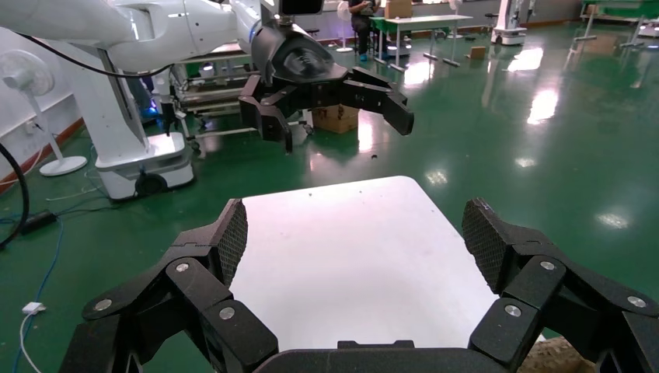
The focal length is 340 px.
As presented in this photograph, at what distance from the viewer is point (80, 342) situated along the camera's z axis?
74 millimetres

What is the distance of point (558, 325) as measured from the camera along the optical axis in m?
0.10

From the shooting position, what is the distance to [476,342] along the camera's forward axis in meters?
0.07

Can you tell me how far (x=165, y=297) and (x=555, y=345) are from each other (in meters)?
0.34

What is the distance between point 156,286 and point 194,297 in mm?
18

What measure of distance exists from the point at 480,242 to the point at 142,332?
117 mm

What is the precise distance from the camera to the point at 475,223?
13.5 cm

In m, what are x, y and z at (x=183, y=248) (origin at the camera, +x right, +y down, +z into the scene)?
(-0.049, 0.019, 0.111)

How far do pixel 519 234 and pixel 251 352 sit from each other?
94 millimetres

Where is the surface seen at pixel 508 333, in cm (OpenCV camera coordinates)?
(3.8, 3.1, 7.3)

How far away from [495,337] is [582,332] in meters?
0.04

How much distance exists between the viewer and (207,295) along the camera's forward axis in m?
0.09

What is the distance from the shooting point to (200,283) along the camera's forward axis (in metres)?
0.09

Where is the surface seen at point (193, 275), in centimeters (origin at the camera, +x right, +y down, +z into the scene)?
(-3.9, 2.4, 9.6)

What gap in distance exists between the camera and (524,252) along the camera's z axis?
4.16 inches

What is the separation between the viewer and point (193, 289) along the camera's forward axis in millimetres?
90

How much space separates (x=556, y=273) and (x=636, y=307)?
1.8cm

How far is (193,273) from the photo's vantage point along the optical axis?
96 mm
